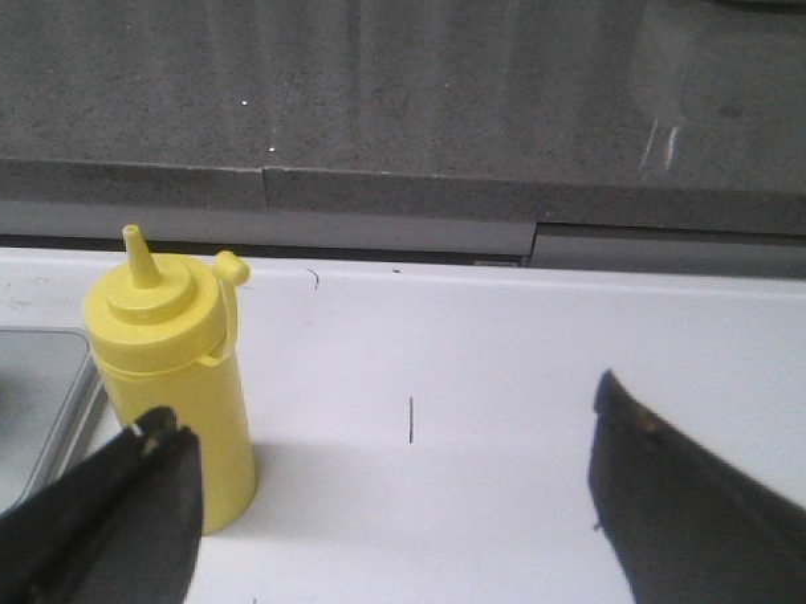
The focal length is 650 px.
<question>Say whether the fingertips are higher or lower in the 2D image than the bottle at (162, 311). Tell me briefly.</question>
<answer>In the 2D image, the fingertips appear lower than the bottle at (162, 311).</answer>
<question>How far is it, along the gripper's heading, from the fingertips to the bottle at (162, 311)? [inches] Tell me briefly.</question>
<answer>6.0 in more.</answer>
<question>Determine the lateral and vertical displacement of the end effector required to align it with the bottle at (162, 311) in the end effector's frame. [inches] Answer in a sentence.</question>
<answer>It's 3.7 in to the left and 1.7 in down in the gripper's frame.</answer>
